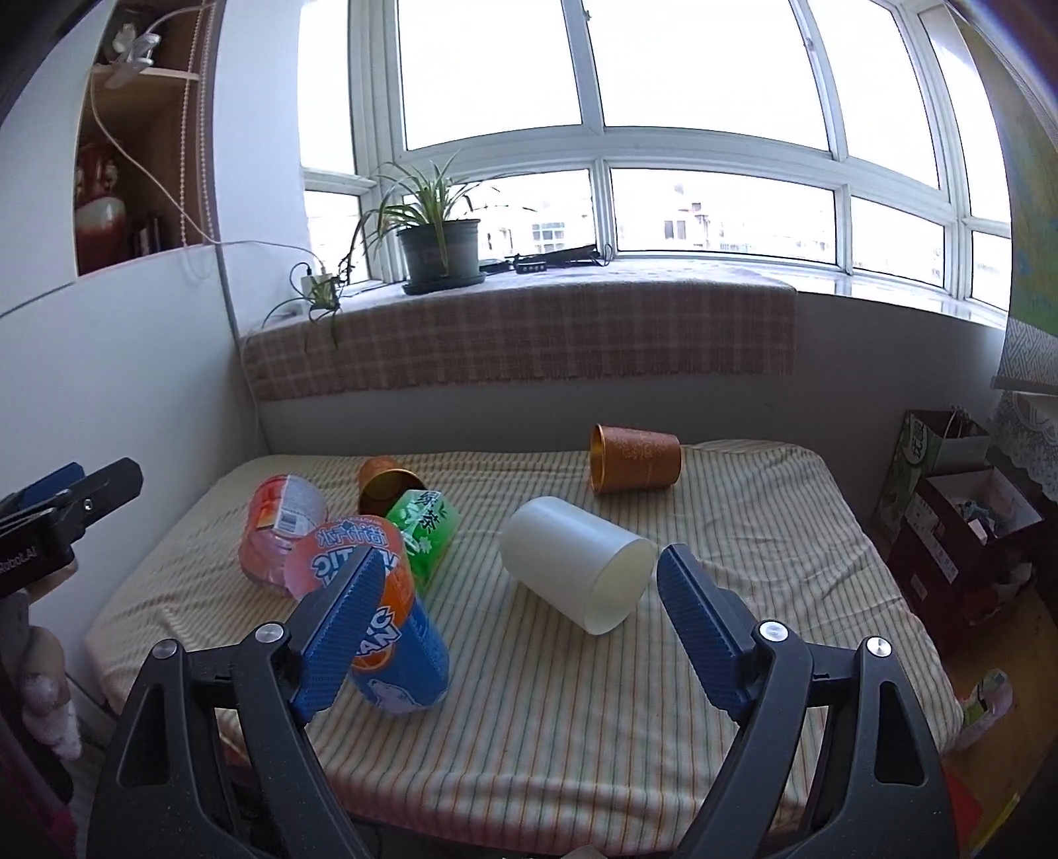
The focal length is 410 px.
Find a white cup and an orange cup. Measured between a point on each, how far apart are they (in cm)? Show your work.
White cup: at (582, 561), depth: about 23.9 cm
Orange cup: at (626, 457), depth: about 37.6 cm
Difference across the image: about 8.5 cm
Depth difference = 37.6 - 23.9 = 13.7 cm
Total distance = sqrt(difference across the image^2 + depth difference^2) = sqrt(8.5^2 + 13.7^2) = 16.1 cm
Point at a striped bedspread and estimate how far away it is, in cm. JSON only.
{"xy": [563, 738], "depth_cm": 19.2}
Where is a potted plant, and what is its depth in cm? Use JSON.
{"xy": [416, 207], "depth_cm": 58.9}
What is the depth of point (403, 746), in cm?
19.0
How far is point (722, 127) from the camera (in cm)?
91.2
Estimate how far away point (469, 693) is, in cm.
22.8
